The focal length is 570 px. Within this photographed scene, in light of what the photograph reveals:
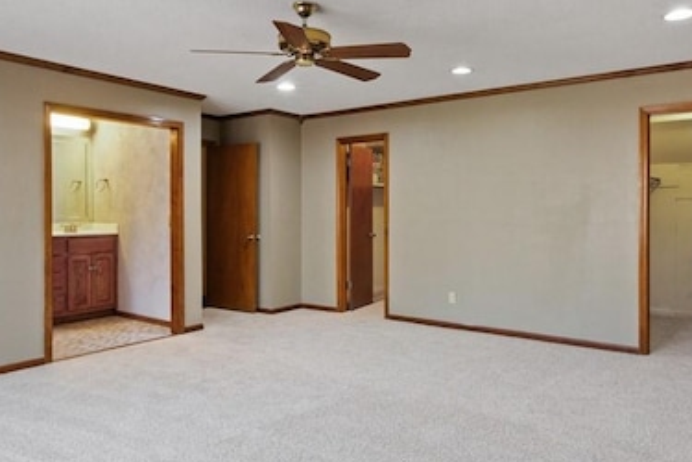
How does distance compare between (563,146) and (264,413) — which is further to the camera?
(563,146)

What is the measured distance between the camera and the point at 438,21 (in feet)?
11.4

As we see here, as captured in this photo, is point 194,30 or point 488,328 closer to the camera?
point 194,30

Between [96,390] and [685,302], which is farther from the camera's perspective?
[685,302]

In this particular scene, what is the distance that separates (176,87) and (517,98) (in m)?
3.23

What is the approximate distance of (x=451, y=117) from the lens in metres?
5.81

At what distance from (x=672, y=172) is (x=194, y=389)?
229 inches

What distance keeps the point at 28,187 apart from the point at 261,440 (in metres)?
2.89

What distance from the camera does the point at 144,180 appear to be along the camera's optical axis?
619 centimetres

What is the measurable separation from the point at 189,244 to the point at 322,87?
6.73 feet

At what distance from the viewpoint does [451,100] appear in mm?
5797

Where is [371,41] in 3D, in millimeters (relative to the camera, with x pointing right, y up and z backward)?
(178, 1293, -3869)

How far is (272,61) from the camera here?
442 cm

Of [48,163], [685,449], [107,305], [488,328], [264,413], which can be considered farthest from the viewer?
[107,305]

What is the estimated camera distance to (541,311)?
208 inches

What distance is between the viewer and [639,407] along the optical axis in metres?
3.49

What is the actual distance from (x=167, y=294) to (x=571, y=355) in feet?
12.8

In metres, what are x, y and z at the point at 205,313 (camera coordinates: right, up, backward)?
(-1.66, -0.97, -6.85)

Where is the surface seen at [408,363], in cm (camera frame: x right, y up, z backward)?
(50, -104, -456)

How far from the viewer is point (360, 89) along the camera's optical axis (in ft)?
18.0

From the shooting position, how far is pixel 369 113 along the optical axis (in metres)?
6.45

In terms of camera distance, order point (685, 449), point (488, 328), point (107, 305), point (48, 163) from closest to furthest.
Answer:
point (685, 449)
point (48, 163)
point (488, 328)
point (107, 305)

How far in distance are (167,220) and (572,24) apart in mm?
4184
